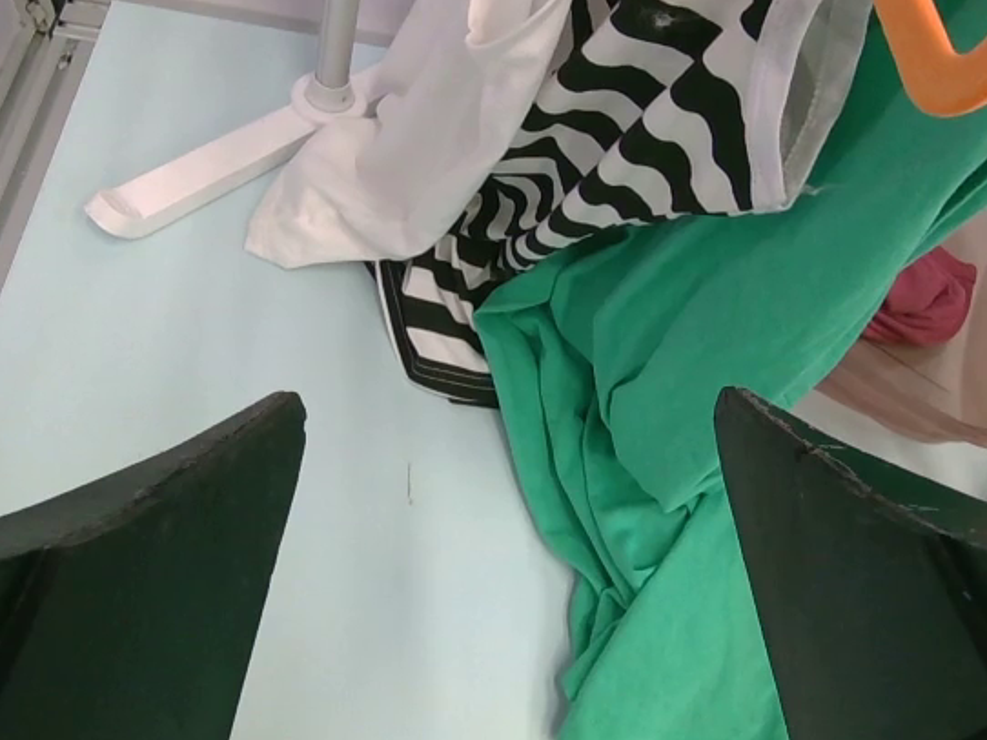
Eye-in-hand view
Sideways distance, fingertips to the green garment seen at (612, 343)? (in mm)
right: 55 mm
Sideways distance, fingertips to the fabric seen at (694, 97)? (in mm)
right: 66 mm
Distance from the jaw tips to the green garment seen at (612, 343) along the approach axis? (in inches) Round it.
roughly 6 in
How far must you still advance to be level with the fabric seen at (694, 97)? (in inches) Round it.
roughly 6 in
